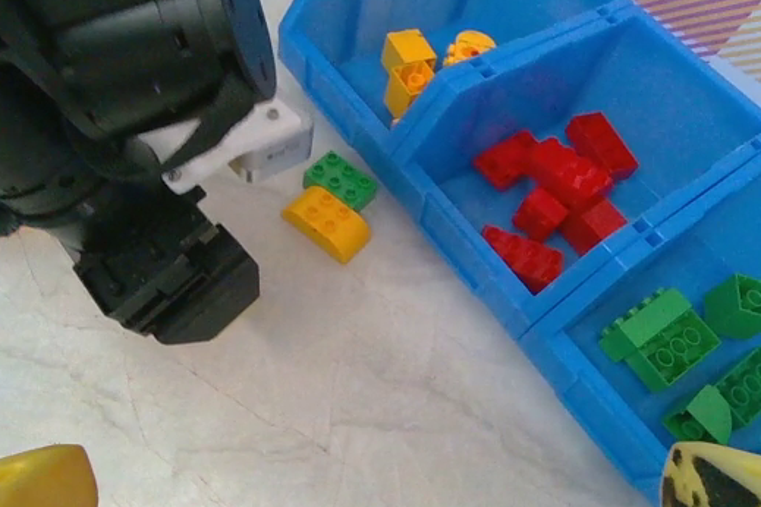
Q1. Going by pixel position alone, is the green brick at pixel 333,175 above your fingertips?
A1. Yes.

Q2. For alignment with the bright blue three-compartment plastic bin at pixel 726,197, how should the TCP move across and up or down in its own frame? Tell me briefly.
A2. You'd move 225 millimeters to the right and 53 millimeters down.

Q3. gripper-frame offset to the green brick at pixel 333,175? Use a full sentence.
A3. The gripper should go 31 millimeters to the left, 65 millimeters down and 354 millimeters forward.

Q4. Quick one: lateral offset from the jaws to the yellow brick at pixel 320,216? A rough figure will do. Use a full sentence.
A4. The side offset from the fingertips to the yellow brick at pixel 320,216 works out to 39 millimeters to the left.

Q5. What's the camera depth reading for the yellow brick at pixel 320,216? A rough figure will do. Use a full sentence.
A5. As far as I can tell, the yellow brick at pixel 320,216 is 420 millimeters from the camera.

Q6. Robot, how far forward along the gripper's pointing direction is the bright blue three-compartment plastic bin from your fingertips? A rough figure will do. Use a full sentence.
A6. Moving straight along its axis, the tool tip reaches the level of the bright blue three-compartment plastic bin after 278 millimeters.

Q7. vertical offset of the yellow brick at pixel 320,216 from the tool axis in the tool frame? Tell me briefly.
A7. You'd move 85 millimeters down.

